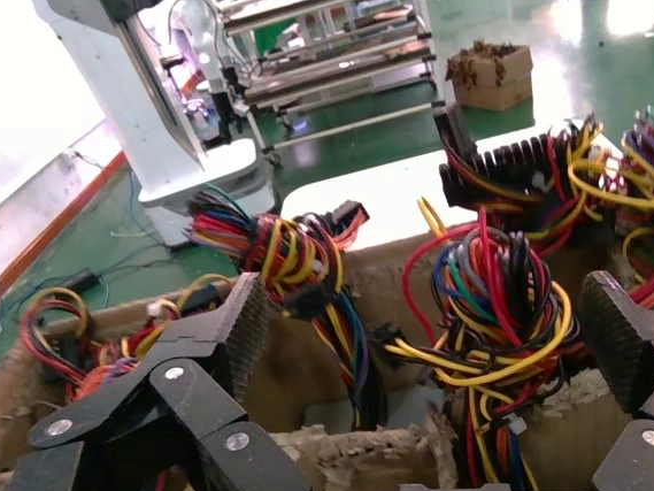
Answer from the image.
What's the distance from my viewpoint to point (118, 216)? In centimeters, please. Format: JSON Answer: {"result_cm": 335.0}
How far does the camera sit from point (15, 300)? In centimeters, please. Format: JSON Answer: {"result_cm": 282.0}
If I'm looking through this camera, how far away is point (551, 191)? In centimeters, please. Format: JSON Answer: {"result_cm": 20.7}
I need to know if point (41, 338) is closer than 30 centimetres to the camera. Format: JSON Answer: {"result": true}
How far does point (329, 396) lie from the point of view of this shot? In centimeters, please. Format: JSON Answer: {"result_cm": 28.8}
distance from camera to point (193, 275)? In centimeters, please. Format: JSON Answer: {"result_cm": 243.5}
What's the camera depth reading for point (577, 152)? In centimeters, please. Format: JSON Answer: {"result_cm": 19.2}
